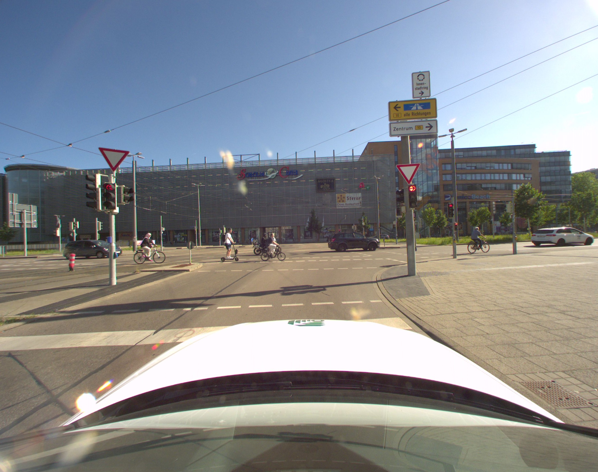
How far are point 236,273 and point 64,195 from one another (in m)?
95.0

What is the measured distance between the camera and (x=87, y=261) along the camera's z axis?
1590cm

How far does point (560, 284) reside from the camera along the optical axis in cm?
549

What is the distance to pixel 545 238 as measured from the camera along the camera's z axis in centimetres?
1855

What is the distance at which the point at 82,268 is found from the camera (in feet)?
40.5

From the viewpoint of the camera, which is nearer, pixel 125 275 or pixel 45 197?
pixel 125 275

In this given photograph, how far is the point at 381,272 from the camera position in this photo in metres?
9.11

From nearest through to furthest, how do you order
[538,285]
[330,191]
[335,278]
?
[538,285] < [335,278] < [330,191]

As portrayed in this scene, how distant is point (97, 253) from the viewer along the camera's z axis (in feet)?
58.9

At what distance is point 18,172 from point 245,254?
3752 inches

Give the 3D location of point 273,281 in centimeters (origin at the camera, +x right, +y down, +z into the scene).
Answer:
(-101, 156, 756)

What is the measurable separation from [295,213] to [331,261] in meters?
50.6

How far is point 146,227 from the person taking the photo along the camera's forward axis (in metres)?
65.5

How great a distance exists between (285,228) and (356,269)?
54.3m

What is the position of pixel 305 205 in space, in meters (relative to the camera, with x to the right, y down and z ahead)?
(0.68, -8.04, 62.75)

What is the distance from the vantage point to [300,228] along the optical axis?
63.4m

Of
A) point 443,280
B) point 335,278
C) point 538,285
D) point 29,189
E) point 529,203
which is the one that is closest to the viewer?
point 538,285

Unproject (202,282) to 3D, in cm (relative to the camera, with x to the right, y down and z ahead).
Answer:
(-332, 156, 740)

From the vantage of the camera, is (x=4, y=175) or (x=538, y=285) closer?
(x=538, y=285)

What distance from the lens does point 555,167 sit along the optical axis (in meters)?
73.0

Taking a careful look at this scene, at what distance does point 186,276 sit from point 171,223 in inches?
2593

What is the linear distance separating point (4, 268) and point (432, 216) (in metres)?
51.6

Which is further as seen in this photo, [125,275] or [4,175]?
[4,175]
